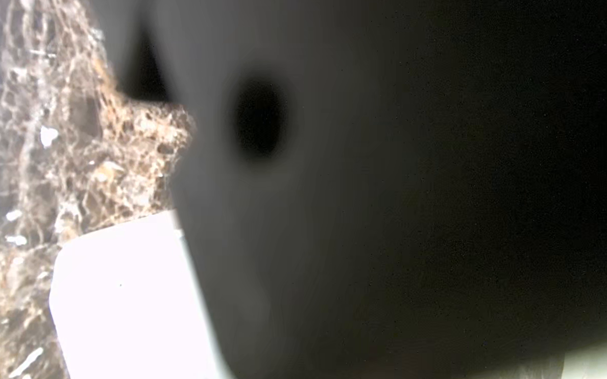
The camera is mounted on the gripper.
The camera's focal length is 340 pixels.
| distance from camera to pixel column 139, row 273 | 10.7cm |
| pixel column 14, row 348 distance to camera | 11.3cm |
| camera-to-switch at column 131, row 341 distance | 11.0cm |
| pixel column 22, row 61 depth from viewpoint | 9.8cm |
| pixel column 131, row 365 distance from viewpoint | 11.2cm |
